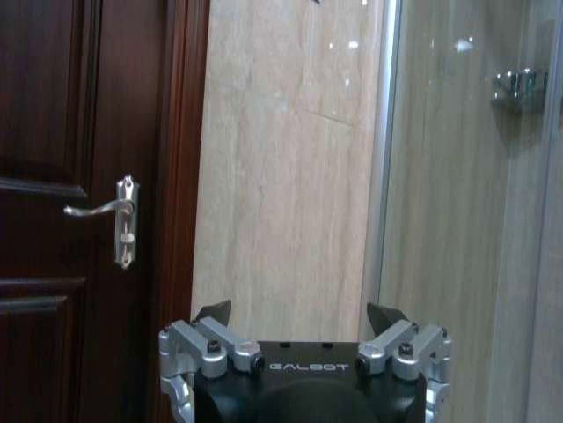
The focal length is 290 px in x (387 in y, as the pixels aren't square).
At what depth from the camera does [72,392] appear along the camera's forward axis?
586mm

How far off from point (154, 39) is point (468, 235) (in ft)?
2.601

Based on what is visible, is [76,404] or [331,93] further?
[331,93]

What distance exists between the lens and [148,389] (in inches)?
22.03

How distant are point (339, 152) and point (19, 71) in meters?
0.683

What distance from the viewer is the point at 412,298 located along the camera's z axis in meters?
0.725

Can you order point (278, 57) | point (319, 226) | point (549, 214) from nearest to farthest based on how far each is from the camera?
point (549, 214)
point (278, 57)
point (319, 226)

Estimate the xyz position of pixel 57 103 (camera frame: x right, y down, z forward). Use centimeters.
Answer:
(-43.9, -16.3, 55.3)

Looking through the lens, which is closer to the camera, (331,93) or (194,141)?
(194,141)

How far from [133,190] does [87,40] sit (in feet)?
0.781

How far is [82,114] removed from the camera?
1.877 ft

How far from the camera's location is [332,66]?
0.750 metres

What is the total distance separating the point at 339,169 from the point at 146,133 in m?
0.479

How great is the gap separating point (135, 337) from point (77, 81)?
1.363ft

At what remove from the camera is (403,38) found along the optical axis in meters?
0.810

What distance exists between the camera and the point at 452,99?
2.228 ft

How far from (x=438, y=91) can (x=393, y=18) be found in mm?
233

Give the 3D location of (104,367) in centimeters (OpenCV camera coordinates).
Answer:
(-38.5, 24.2, 61.1)

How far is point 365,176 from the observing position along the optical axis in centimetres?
82.6

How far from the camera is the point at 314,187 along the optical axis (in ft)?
2.422

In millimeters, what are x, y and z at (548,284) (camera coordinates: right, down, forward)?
(478, 92, 514)

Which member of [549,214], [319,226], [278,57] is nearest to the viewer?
[549,214]

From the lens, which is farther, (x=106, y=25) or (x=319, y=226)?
(x=319, y=226)
